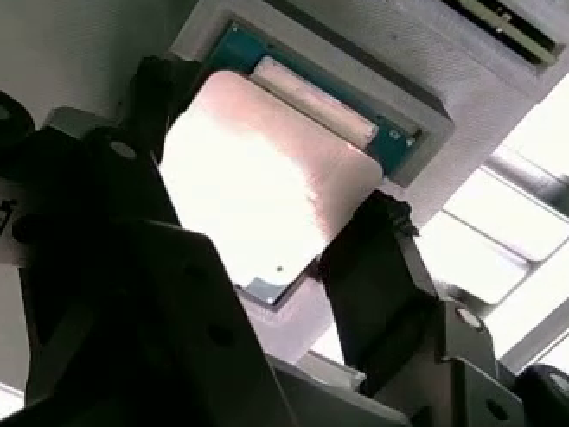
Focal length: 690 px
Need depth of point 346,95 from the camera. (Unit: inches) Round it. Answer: 5 inches
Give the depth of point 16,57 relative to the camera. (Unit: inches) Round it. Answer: 6 inches
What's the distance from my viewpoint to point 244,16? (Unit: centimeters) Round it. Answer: 13 centimeters
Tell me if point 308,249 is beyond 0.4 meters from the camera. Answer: no
